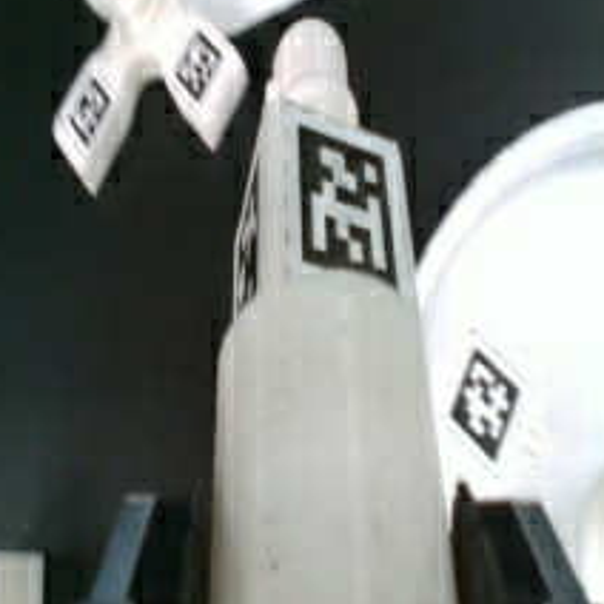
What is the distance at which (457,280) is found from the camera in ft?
0.639

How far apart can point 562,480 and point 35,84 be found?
0.978 ft

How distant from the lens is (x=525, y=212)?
19.4 centimetres

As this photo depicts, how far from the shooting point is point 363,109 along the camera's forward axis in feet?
0.722

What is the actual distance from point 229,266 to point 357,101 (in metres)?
0.078

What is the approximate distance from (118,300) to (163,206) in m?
0.035

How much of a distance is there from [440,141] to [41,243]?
21.3 cm

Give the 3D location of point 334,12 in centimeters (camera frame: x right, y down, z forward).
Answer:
(1.7, -8.5, 23.3)

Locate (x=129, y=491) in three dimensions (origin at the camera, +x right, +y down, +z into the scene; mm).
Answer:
(-81, 50, 213)

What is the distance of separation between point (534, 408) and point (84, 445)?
20.4cm

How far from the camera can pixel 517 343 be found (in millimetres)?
185

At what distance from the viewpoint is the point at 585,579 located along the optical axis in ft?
0.546

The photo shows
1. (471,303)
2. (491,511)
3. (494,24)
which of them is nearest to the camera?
(491,511)

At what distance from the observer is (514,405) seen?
182 mm

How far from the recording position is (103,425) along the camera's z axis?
22.2 cm

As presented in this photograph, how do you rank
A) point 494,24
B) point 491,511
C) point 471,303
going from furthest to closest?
1. point 494,24
2. point 471,303
3. point 491,511

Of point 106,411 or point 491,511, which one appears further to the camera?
point 106,411

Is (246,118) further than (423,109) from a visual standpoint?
Yes

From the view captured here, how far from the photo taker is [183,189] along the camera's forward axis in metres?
0.235

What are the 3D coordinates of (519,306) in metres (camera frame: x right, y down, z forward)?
(0.091, 0.001, 0.188)

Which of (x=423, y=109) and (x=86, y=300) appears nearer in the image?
(x=423, y=109)

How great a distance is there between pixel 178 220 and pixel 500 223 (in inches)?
6.09

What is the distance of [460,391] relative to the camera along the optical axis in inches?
7.36
